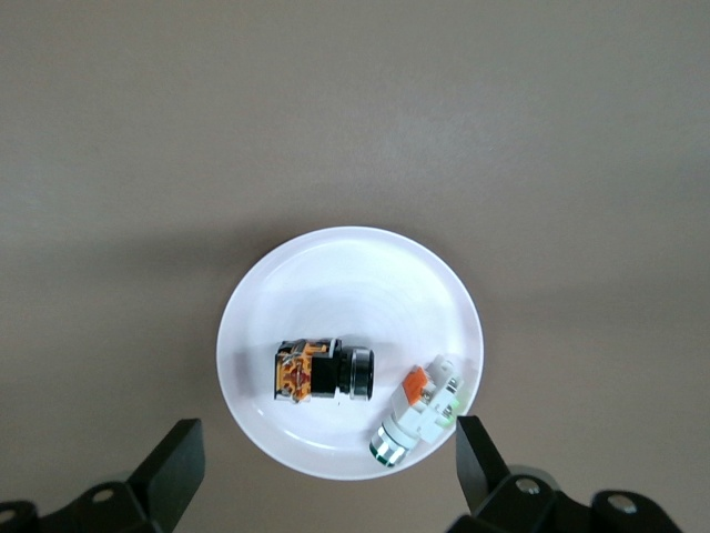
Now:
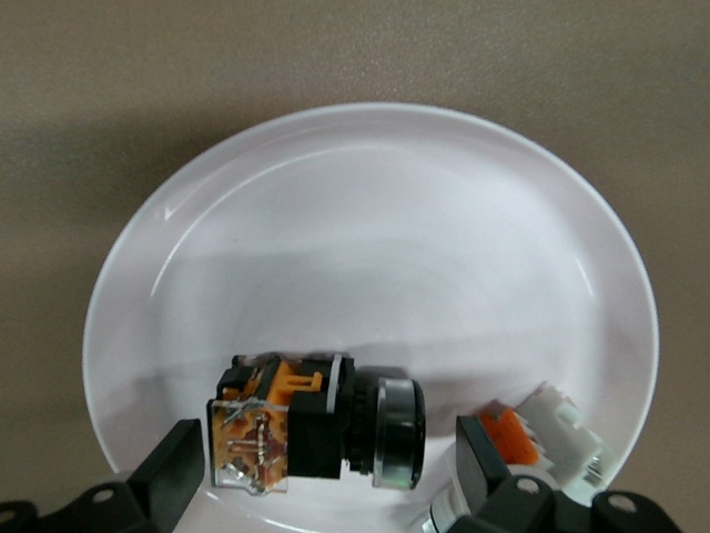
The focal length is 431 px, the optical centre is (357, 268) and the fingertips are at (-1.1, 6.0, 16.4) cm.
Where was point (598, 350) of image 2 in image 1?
[461, 335]
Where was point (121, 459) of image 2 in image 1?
[227, 392]
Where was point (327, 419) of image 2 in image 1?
[329, 360]
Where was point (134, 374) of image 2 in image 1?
[234, 350]
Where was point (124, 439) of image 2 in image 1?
[229, 381]
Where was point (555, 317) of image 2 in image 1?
[439, 319]
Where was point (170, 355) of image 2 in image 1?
[251, 340]
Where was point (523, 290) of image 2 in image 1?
[422, 306]
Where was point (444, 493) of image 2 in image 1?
[389, 414]
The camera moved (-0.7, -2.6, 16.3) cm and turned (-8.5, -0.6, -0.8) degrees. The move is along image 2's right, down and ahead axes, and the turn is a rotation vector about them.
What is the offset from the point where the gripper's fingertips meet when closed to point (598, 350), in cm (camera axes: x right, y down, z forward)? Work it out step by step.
Same point in image 1: (461, 335)
Lens distortion: small
Corrected for the turn = (461, 335) rotated by (8.5, 0.6, 0.8) degrees = (464, 272)
Shift in x = 464 − 598 = -134 px
Pixels from centre = 464 − 357 = 107 px
Depth = (focal length × move right − pixels from centre × move ahead) / shift = (431 × (-0.7) − 107 × 16.3) / (-134) = (-301.7 − 1744.1) / (-134) = -2045.8 / (-134) = 15.3 cm
Right of the camera = (x − centre x) × depth / focal length = (598 − 357) × 15.3 / 431 = 8.6 cm
Down from the camera = (y − centre y) × depth / focal length = (350 − 268) × 15.3 / 431 = 2.9 cm
Offset = (right, down, depth) − fingertips = (8.6, 2.9, 15.3) − (-1.1, 6.0, 16.4) = (9.7, -3.1, -1.1) cm
Would the fingertips close on that exact spot? no
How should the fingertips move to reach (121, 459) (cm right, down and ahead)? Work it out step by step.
Same point in image 1: (227, 392)
Lens distortion: small
Corrected for the turn = (227, 392) rotated by (8.5, 0.6, 0.8) degrees = (235, 323)
Shift in y = 323 − 459 = -136 px
Pixels from centre = 323 − 268 = 55 px
Depth = (focal length × move down − pixels from centre × move ahead) / shift = (431 × (-2.6) − 55 × 16.3) / (-136) = (-1120.6 − 896.5) / (-136) = -2017.1 / (-136) = 14.8 cm
Right of the camera ≈ -8.2 cm
Down from the camera ≈ 6.7 cm
Offset = (right, down, depth) − fingertips = (-8.2, 6.7, 14.8) − (-1.1, 6.0, 16.4) = (-7.1, 0.7, -1.6) cm
Would the fingertips close on that exact spot? no
